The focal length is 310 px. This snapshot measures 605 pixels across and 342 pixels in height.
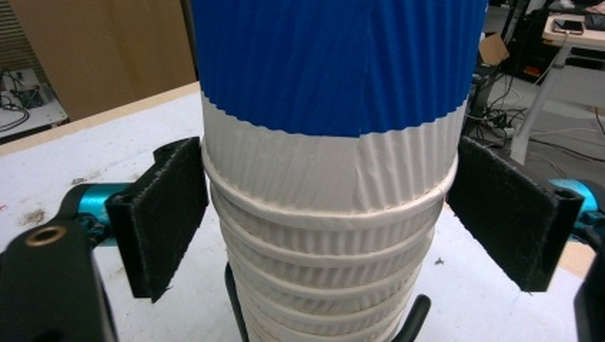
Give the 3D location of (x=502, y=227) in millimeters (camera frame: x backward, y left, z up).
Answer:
(-82, -54, -15)

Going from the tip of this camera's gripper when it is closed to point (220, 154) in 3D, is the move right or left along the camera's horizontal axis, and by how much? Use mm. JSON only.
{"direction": "left", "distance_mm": 27}

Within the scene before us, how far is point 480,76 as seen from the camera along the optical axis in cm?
150.7

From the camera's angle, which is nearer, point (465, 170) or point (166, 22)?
point (465, 170)

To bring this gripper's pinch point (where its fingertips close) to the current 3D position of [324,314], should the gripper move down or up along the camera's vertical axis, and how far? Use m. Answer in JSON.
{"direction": "down", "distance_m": 0.033}

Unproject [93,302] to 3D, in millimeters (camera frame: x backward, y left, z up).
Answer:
(-48, 33, -21)

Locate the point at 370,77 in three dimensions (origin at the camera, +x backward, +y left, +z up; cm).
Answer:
(-4.9, -1.1, 1.5)

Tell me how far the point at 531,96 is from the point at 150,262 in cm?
269.5

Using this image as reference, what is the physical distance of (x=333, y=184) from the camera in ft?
0.19

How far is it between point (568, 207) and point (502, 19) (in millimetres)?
3153

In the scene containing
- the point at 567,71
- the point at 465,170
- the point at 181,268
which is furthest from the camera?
the point at 567,71

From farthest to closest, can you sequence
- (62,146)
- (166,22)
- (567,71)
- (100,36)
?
(166,22) > (100,36) > (567,71) > (62,146)

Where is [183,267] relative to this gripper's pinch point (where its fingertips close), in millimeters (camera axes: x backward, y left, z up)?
(-186, 123, -87)

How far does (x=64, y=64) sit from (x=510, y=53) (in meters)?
2.96

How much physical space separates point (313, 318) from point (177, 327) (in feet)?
0.71

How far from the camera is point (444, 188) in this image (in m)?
0.07

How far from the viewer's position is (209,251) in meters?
0.31

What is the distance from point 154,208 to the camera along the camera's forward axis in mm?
73

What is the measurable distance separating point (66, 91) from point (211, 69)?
1984 mm

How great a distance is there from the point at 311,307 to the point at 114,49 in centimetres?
192.1

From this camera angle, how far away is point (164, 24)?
1.70m

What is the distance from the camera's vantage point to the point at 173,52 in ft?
5.87

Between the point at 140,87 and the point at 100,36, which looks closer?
the point at 100,36

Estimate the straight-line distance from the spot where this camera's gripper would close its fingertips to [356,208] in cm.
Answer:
5.1

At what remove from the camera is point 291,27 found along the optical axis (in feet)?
0.15

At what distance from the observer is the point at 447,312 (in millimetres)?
261

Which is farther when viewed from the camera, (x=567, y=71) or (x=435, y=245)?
(x=567, y=71)
